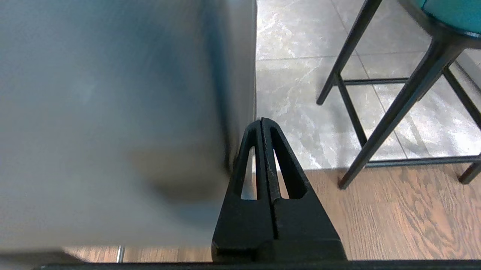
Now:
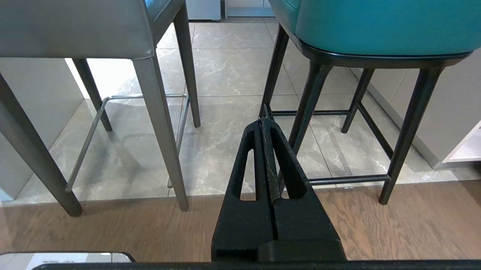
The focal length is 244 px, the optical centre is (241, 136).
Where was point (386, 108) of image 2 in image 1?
[470, 70]
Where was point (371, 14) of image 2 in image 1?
out of view
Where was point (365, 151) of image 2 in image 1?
[441, 122]
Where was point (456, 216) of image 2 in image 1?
out of view
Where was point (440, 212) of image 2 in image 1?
out of view
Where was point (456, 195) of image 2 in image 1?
out of view
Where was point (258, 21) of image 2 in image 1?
out of view
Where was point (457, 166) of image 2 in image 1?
out of view
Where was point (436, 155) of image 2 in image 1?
out of view
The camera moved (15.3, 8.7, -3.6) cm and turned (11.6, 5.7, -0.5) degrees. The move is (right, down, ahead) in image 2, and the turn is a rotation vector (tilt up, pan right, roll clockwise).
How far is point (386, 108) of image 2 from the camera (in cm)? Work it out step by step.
Same point in image 1: (470, 70)
Lens distortion: small
Without the rotation = (470, 70) rotated by (-11.6, -5.7, 0.5) degrees = (423, 126)
Parallax in x = 423 - 386 = 37 px
Pixels from centre = 423 - 241 = 182 px
Depth = (focal length * move right - pixels from centre * move ahead) / parallax = (244 * 15.3 - 182 * (-3.6)) / 37 = (3733.2 - (-655.2)) / 37 = 4388.4 / 37 = 118.6 cm
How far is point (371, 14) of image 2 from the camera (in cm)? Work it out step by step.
Same point in image 1: out of view, so can't triangulate
Depth: about 38.6 cm
